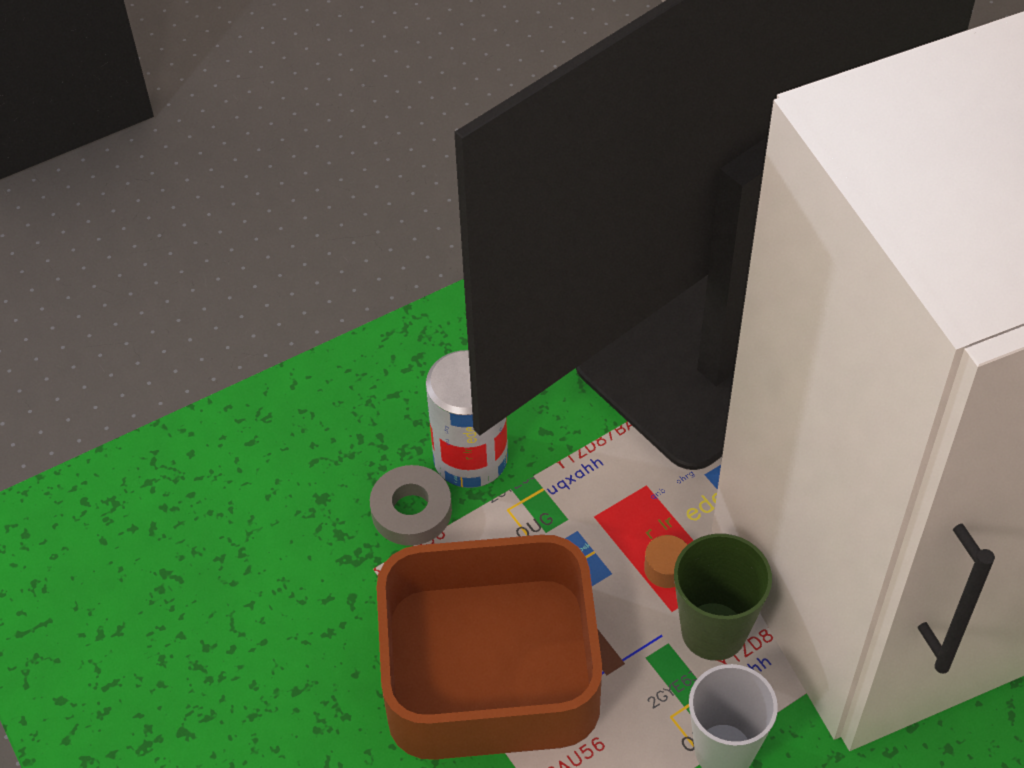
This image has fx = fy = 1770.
<question>If I'm looking through this camera, how far away is the cup at pixel (720, 590)? I need it in centimeters.</question>
<answer>146 cm</answer>
<question>At what distance from the camera does the monitor at pixel (645, 204) appear? I need it in centimeters.</question>
<answer>135 cm</answer>
<question>Can you estimate how far the cylinder at pixel (662, 559) is from the monitor at pixel (645, 204)? I need it in centimeters.</question>
<answer>31 cm</answer>
<question>Depth estimate for the spot at (471, 675), please. I need it in centimeters.</question>
<answer>144 cm</answer>
<question>Checking: how far is the spot at (696, 338) from my camera right now? I need it in centimeters.</question>
<answer>163 cm</answer>
<question>distance from camera to the cylinder at pixel (662, 559)? I need it in centimeters.</question>
<answer>148 cm</answer>
